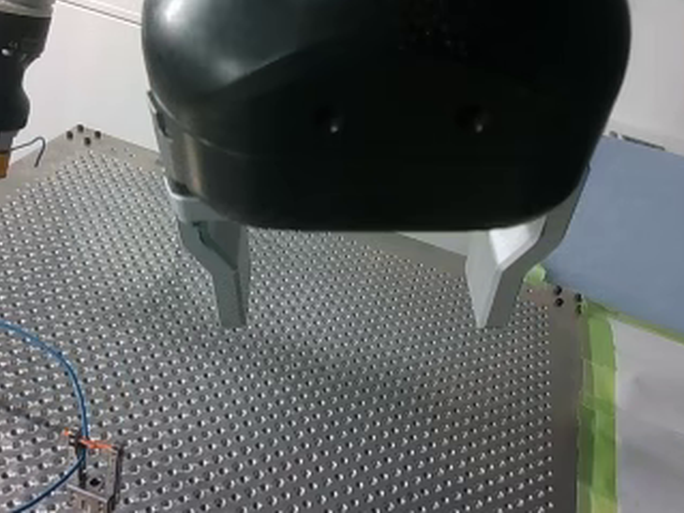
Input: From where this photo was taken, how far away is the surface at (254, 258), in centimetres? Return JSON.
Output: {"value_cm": 84.4}
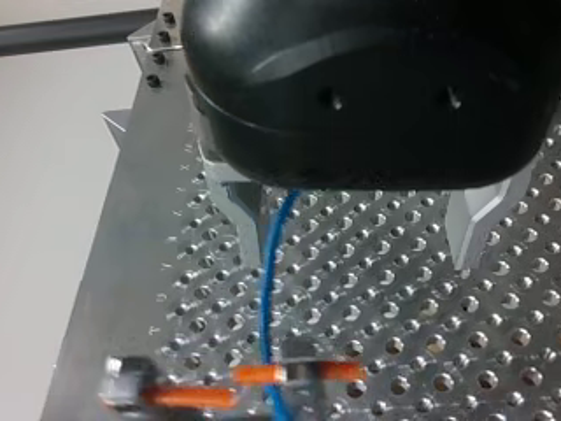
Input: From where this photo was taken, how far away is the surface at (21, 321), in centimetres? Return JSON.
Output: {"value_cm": 115.1}
